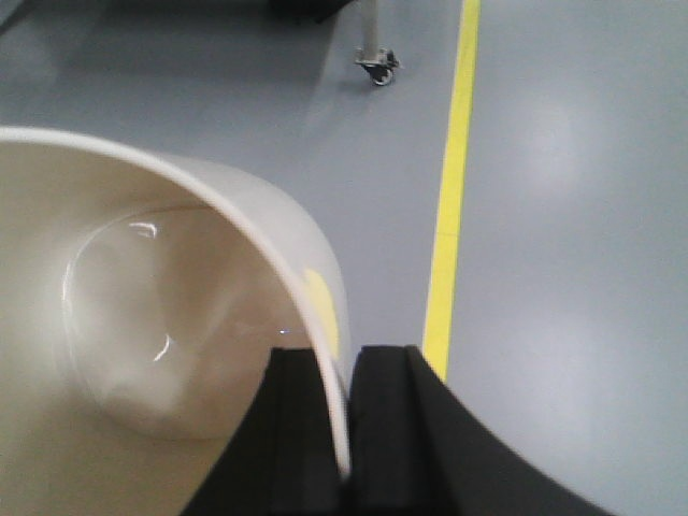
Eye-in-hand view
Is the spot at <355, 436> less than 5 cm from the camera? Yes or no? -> no
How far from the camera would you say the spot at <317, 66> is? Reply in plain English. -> 166 cm from the camera.
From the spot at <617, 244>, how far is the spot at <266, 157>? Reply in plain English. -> 92 cm
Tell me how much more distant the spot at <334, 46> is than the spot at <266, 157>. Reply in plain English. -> About 25 cm.
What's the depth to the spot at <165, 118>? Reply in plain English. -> The camera is 155 cm from the spot at <165, 118>.
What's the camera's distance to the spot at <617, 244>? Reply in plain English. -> Estimated at 129 cm.
